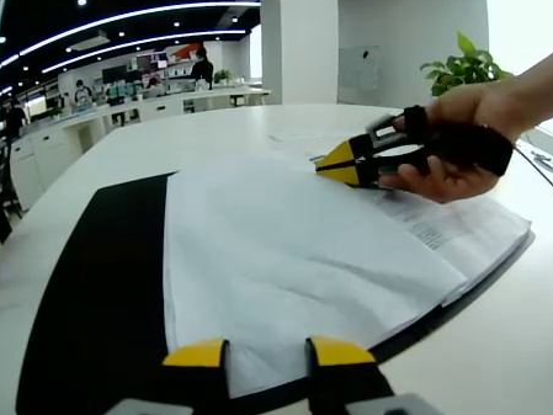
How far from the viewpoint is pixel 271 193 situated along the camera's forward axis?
0.261 m

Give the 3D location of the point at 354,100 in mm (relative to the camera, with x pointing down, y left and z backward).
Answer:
(-1506, -1087, -3305)

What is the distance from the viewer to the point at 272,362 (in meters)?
0.108

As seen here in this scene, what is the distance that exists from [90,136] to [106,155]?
266.2 cm

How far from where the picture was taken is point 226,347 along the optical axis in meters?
0.101

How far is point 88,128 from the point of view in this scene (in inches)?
87.41

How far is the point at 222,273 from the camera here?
164mm

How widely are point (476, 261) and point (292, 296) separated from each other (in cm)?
14.5

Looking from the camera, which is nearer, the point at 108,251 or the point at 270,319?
the point at 270,319

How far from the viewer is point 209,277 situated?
6.32 inches

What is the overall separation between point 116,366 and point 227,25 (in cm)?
723.5

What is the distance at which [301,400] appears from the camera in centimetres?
9.3

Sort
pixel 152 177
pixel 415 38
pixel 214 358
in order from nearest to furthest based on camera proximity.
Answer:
pixel 214 358 < pixel 152 177 < pixel 415 38

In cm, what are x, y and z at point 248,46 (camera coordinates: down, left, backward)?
(-430.8, 70.9, -591.9)

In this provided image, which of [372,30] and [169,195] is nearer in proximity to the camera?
[169,195]

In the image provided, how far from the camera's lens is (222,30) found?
17.935 ft

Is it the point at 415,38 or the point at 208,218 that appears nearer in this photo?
the point at 208,218

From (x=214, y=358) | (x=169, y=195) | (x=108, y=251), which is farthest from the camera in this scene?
(x=169, y=195)

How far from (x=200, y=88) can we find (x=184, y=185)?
9.949 ft

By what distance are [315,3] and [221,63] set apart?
4.441 meters

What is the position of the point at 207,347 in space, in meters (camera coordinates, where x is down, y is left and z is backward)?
(0.059, 0.029, -0.095)

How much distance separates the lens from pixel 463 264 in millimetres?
153

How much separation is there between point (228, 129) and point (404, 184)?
17.92 inches
